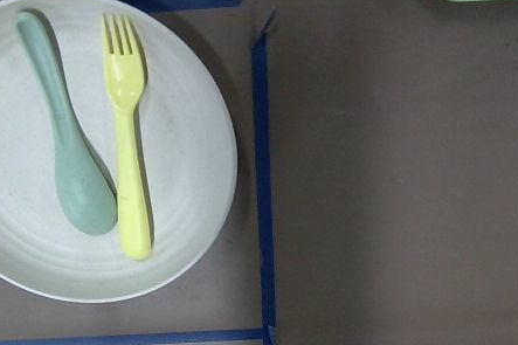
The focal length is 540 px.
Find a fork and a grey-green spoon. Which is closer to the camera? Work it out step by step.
Fork: at (124, 71), depth ≈ 31.7 cm
Grey-green spoon: at (85, 194), depth ≈ 35.0 cm
Compare the depths: 31.7 < 35.0
Answer: fork
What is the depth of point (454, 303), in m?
0.384
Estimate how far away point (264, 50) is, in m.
0.325
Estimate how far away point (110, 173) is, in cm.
34.9
